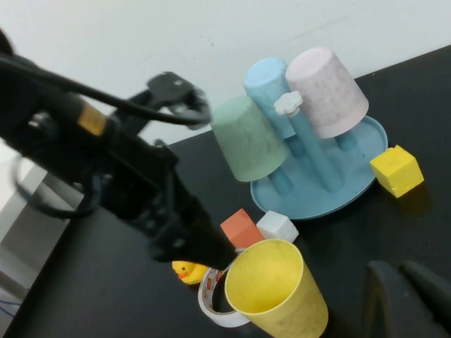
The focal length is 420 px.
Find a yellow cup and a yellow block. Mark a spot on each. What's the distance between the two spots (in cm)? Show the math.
Yellow cup: at (271, 286), depth ≈ 38.0 cm
Yellow block: at (397, 169), depth ≈ 41.8 cm
Difference across the image ≈ 16.5 cm
Depth difference = 41.8 - 38.0 = 3.8 cm
Total distance = sqrt(difference across the image^2 + depth difference^2) = sqrt(16.5^2 + 3.8^2) = 16.9 cm
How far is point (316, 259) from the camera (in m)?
0.428
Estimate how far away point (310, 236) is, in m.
0.453
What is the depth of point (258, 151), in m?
0.448
